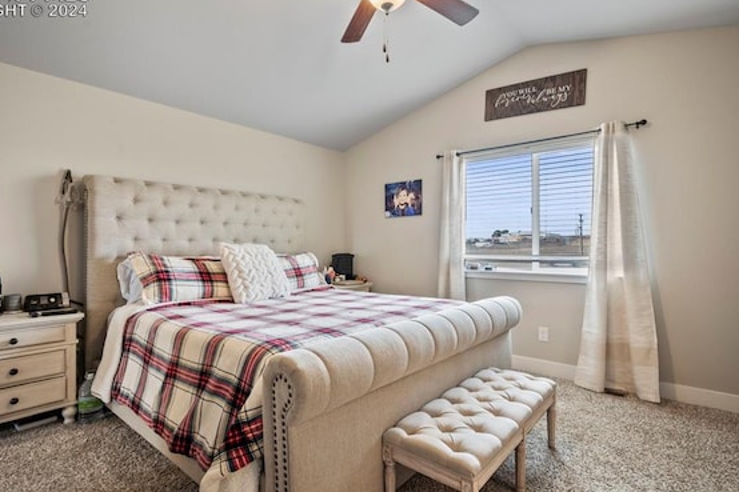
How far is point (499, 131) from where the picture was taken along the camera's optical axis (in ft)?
11.3

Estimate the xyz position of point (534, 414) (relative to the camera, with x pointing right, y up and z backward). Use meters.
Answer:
(0.71, -0.73, -1.66)

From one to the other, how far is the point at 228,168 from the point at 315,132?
3.29 ft

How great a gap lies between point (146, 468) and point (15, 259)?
1615 millimetres

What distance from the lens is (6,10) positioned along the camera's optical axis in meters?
1.95

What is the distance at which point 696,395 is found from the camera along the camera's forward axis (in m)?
2.65

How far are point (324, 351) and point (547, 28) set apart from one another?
298 cm

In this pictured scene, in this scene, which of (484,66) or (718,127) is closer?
(718,127)

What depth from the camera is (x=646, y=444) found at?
208 cm

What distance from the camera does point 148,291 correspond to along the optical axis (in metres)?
2.32

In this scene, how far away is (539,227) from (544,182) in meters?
0.38

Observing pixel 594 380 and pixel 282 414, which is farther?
pixel 594 380

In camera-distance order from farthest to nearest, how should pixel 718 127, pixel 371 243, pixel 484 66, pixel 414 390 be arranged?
pixel 371 243 > pixel 484 66 > pixel 718 127 > pixel 414 390

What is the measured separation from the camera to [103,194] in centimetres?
248

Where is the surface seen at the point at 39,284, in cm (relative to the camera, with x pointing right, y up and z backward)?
(-216, -25, -237)

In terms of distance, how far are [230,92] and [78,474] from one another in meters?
2.65

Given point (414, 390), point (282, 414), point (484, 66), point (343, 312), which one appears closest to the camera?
point (282, 414)

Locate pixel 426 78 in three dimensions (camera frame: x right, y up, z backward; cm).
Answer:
(49, 147, -339)

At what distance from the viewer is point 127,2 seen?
205 cm

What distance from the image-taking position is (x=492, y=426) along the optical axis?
142 cm

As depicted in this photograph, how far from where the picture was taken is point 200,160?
10.5 feet

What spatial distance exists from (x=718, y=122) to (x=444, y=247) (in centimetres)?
202

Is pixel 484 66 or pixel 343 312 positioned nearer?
pixel 343 312
